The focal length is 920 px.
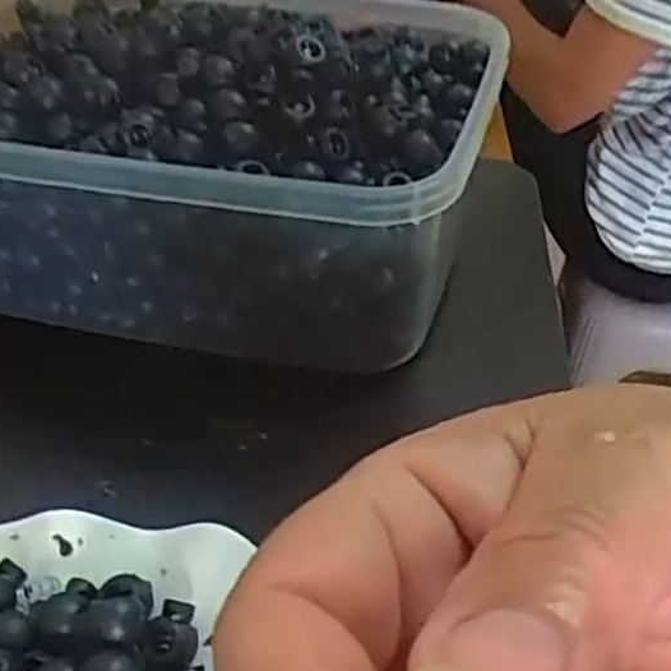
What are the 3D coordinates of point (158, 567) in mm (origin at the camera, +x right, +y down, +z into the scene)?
(-52, 68, 268)

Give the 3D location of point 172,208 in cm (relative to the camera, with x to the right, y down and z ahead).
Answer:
(-5.5, -4.3, 32.3)

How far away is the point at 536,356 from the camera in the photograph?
0.565 meters

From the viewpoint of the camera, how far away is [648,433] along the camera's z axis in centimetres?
13.1

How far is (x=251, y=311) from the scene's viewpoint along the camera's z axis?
35.6 cm

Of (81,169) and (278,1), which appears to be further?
(278,1)

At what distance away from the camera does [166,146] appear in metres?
0.325

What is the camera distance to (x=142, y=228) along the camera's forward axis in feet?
1.110

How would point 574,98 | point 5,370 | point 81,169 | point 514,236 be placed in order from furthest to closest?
point 574,98 > point 514,236 > point 5,370 > point 81,169

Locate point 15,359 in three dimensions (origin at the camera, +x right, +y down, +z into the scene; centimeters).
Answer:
(-13.7, 1.1, 40.4)

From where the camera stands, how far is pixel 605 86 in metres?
0.969

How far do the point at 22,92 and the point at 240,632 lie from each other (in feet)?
0.937

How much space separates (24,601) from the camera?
0.862 feet

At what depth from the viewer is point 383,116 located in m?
0.356

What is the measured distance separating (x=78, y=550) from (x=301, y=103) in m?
0.175

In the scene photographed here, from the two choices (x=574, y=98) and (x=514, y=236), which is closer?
(x=514, y=236)

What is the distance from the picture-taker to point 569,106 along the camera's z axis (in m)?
0.957

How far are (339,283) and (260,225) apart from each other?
0.123 feet

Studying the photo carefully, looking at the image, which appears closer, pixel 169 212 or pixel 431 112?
pixel 169 212

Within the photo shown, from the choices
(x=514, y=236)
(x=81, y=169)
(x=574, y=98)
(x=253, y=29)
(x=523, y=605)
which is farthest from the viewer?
(x=574, y=98)

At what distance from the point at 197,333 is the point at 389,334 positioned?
76 millimetres

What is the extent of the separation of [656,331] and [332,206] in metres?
0.907

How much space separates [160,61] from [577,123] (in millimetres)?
718
